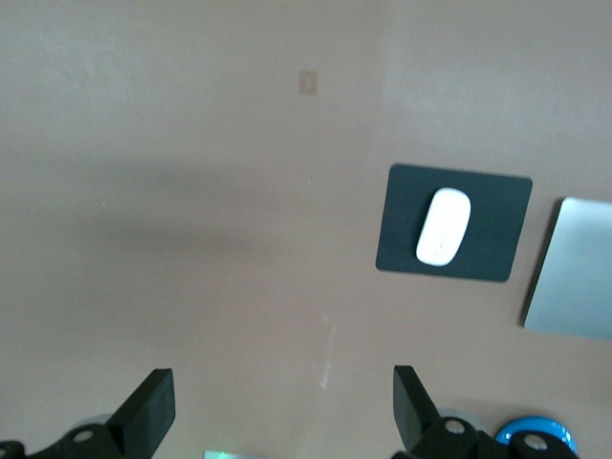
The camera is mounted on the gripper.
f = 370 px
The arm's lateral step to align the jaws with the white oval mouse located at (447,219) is 20.6 cm to the right.
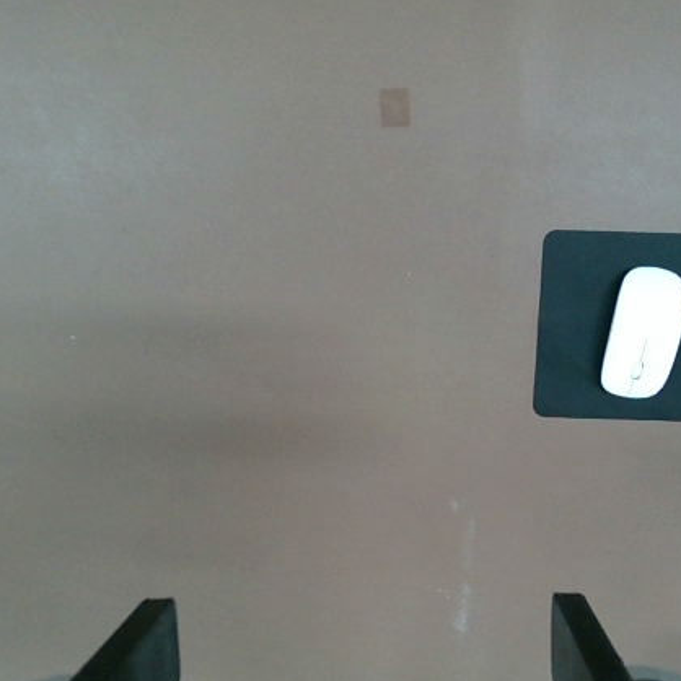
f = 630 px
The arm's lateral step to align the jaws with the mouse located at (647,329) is 21.0 cm to the right.
